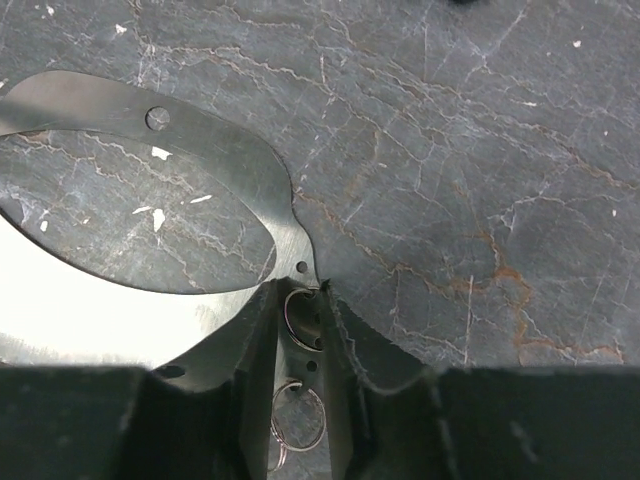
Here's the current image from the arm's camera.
Tell me the distance between the point at (612, 152) and the point at (282, 394). (Unit: centimetres)

Roughly 15.0 cm.

For this image, determine the depth of the point at (504, 134). (Unit: centimetres)

Roughly 15.9 cm.

In this image, is the point at (443, 217) over 27 cm away from the camera? True or false?

False.

6 cm — is the point at (151, 206) closer than that to the camera? True or false?

False.

What's the camera's distance to the point at (282, 394), in centimetres?

Roughly 15.8 cm.

Tell me how far into the scene the point at (100, 134) sits, measured from the camera. (Unit: centimetres)

Roughly 15.3 cm.

What is the distance between the camera and the point at (46, 282), in centimetres?

Roughly 15.3 cm.

